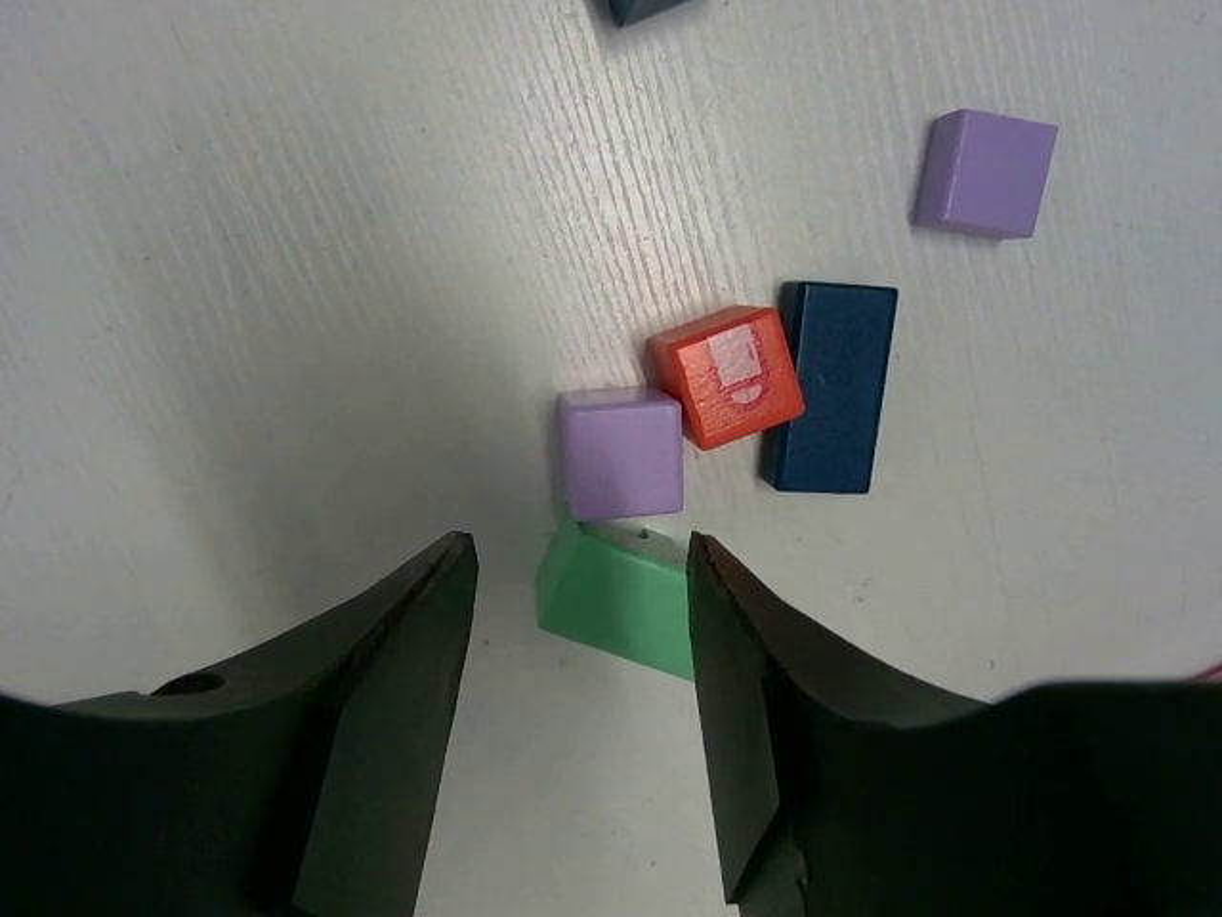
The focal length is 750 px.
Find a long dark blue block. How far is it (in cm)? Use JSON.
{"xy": [837, 386], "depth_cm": 21.0}
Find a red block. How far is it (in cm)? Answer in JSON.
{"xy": [728, 377], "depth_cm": 19.0}
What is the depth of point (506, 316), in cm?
20.8
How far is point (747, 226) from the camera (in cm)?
21.1
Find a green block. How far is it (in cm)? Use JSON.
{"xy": [623, 591], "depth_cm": 20.0}
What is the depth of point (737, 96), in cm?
20.3
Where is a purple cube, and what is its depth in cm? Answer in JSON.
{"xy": [623, 453], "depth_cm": 19.2}
